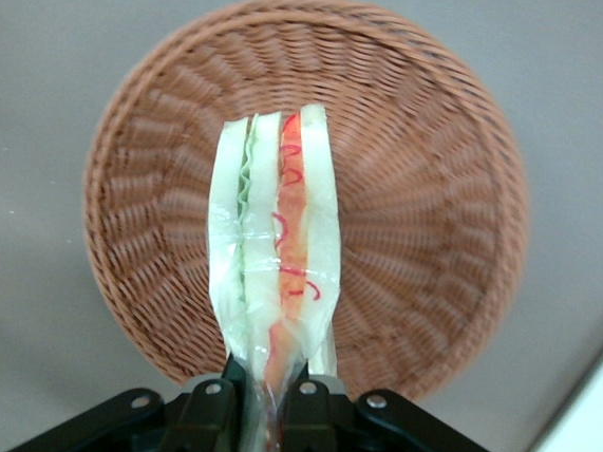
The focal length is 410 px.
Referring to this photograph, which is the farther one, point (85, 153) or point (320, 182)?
point (85, 153)

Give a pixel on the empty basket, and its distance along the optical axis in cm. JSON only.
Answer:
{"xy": [428, 230], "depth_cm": 30.0}

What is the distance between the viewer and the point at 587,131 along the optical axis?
287mm

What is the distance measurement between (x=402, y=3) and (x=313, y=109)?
0.517ft

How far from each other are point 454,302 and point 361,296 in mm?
68

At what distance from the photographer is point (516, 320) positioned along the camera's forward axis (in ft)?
1.073

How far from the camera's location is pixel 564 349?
32.9cm

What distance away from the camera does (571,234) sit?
30.6 centimetres

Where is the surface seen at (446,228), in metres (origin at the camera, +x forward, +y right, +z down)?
(0.296, 0.105, 0.002)

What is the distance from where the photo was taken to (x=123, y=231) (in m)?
0.297

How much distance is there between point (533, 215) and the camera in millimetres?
305

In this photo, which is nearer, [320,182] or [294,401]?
[294,401]

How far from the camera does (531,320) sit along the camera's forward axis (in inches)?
12.82

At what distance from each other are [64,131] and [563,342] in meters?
0.434

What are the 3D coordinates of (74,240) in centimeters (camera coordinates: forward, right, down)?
(34.7, -19.3, 1.2)

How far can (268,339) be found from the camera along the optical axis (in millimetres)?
126

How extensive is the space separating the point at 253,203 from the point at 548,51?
0.819 ft

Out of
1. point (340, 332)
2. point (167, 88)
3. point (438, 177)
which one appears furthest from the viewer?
point (340, 332)

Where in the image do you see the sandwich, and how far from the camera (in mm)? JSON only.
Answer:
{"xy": [276, 260], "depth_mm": 140}
